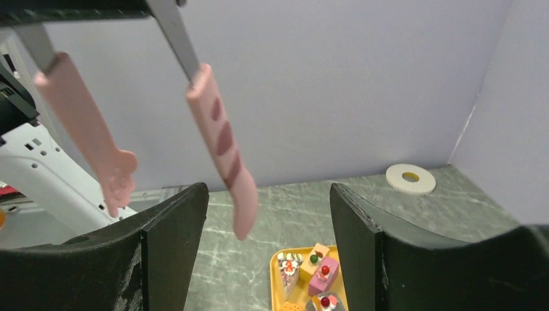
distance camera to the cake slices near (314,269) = 48.1 cm
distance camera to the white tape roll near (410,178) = 73.6 cm
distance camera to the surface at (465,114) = 73.4 cm
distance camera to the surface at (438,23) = 59.6 cm
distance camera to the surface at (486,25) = 61.3 cm
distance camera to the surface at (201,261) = 54.0 cm
